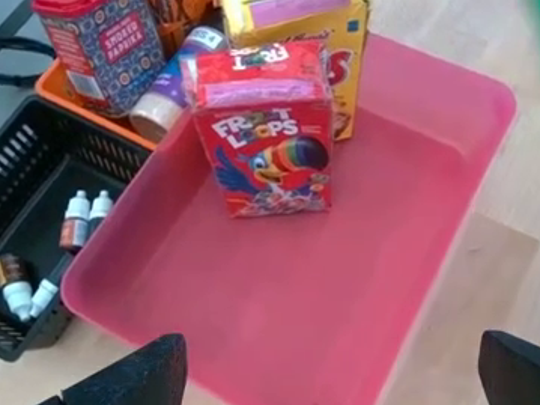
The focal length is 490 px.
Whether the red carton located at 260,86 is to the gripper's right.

no

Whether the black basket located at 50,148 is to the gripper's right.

no

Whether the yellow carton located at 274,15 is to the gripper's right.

no

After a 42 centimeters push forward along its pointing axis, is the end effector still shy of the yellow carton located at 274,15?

no

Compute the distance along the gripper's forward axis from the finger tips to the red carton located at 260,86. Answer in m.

0.158

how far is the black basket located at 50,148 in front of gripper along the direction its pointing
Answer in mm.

273

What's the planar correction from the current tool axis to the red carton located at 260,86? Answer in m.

left: 0.022, up: 0.056

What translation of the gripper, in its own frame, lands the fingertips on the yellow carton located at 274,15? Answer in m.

left: 0.016, up: 0.091, forward: 0.190

